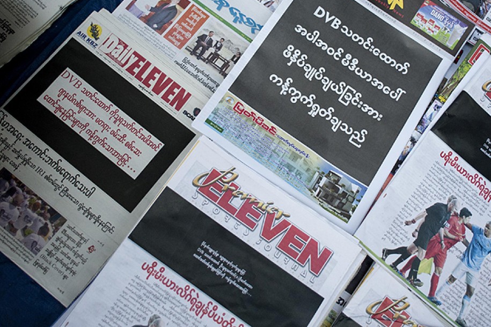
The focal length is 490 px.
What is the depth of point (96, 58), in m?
0.680
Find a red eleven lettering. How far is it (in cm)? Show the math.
Pixel: (262, 214)
Edges: (199, 174), (325, 264)
Size in the image = √((325 − 199)² + (264 − 174)²) = 155 px
Physical size ≈ 20.0 cm
Distance = focal length × physical size ÷ size in the image = 490 × 20.0 ÷ 155 = 63.2 cm
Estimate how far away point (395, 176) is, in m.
0.657
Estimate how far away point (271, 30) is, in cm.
69.0
